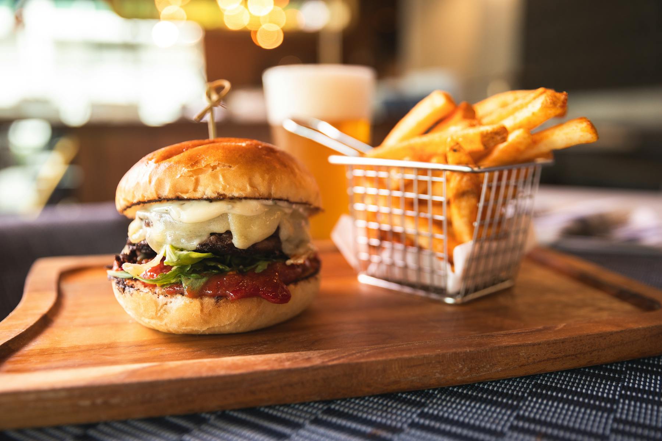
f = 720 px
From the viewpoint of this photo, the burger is 36.6 centimetres away.
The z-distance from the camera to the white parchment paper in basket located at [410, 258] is 42.9 centimetres.
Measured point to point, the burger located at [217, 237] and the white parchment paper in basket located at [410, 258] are 12.4 centimetres apart.
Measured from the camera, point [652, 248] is 51.2 centimetres away.
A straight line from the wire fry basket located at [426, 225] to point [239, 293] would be 11.9 centimetres long.
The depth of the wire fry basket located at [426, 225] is 41.2 centimetres.
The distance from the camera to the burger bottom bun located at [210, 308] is 35.4 centimetres.
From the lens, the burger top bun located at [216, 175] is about 35.3 centimetres away.
